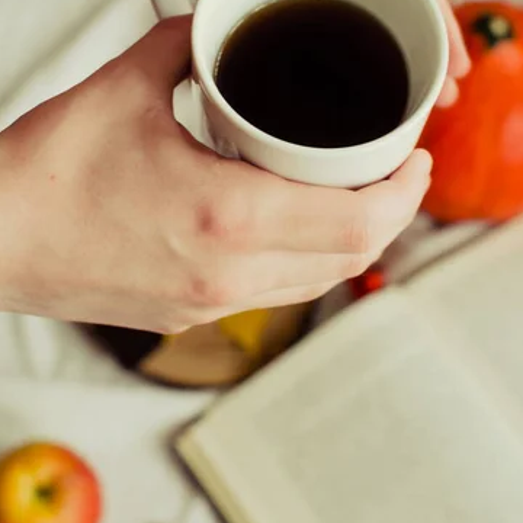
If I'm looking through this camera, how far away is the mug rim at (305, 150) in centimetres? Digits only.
37.5
